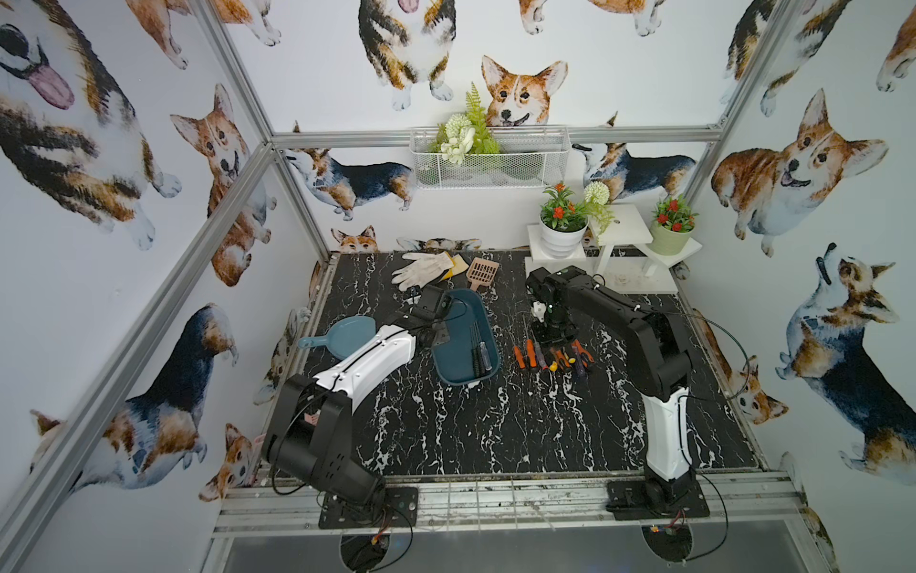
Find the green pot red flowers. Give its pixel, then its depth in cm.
(672, 228), 93.9 cm
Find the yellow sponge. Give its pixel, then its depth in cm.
(458, 264), 119.2 cm
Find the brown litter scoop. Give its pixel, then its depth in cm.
(484, 272), 118.2 cm
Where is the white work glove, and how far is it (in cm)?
(427, 265), 117.6 cm
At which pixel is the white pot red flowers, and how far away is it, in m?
(563, 222), 0.889 m
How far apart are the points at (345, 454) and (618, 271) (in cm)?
97.0
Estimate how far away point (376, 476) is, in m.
0.654
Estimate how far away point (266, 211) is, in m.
0.935
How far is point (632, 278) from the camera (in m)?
1.148
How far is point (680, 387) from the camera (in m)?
0.594
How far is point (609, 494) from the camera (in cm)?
76.2
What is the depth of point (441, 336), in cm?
82.0
